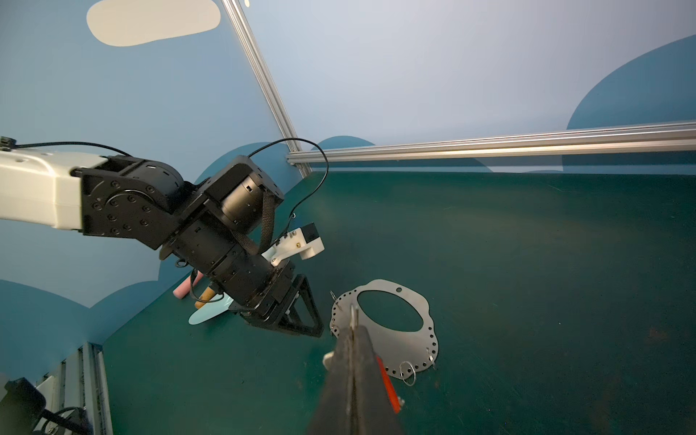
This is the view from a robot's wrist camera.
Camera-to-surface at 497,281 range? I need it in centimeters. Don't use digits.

thirty-four centimetres

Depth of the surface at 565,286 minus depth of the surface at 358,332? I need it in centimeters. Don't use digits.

twenty-two centimetres

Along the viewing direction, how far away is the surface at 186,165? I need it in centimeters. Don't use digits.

sixty-nine centimetres

